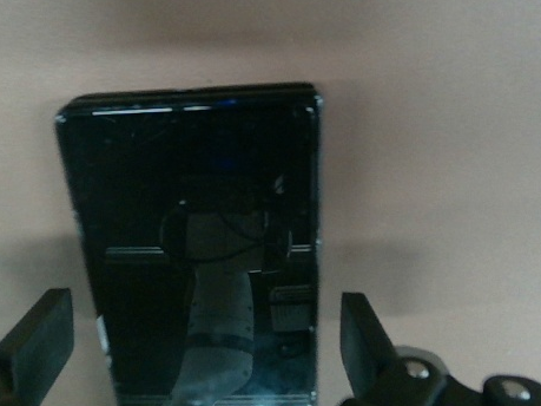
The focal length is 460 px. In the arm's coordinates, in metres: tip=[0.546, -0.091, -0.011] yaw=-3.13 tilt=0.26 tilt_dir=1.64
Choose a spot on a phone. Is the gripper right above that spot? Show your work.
Phone: pixel (195, 187)
Where the gripper would land: (211, 302)
Gap right in the picture ≈ -0.002 m
Gap up in the picture ≈ 0.056 m
Picture right, in the arm's axes = (cos(yaw), sin(yaw)) = (cos(-3.13), sin(-3.13)) = (-1.000, -0.012)
Picture up, in the arm's axes = (-sin(yaw), cos(yaw)) = (0.012, -1.000)
Move = gap right * picture right + gap up * picture up = -0.002 * (-1.000, -0.012) + 0.056 * (0.012, -1.000) = (0.003, -0.056) m
Goal = tip + move = (0.546, -0.091) + (0.003, -0.056) = (0.549, -0.147) m
Distance to move = sqrt(0.003^2 + (-0.056)^2) = 0.056 m
Lined up (within 0.02 m)? 0.056 >= 0.02, so no
